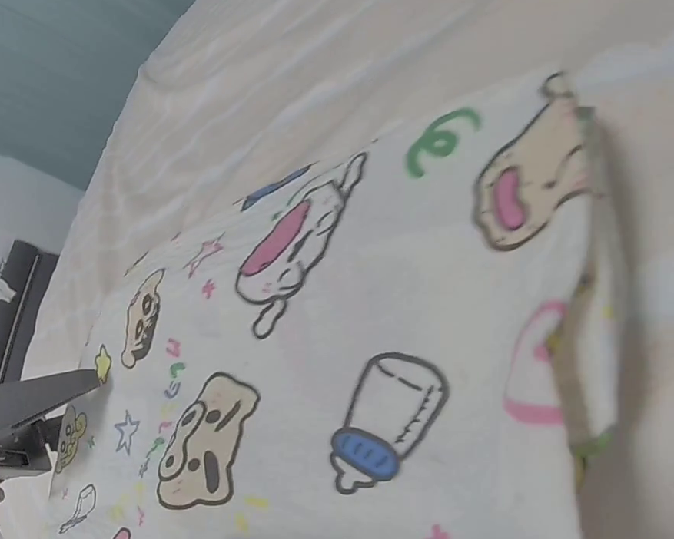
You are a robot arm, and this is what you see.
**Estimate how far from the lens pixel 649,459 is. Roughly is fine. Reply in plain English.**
Measured from the camera, pixel 649,459 is 7 centimeters away.

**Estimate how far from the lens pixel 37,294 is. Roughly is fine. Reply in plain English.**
Measured from the camera, pixel 37,294 is 187 centimeters away.

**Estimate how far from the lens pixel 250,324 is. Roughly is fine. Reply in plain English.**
Measured from the camera, pixel 250,324 is 12 centimeters away.

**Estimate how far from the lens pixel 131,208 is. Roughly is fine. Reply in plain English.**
Measured from the camera, pixel 131,208 is 43 centimeters away.

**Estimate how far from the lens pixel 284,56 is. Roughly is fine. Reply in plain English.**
Measured from the camera, pixel 284,56 is 31 centimeters away.

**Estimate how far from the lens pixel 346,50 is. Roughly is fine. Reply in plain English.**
Measured from the camera, pixel 346,50 is 24 centimeters away.

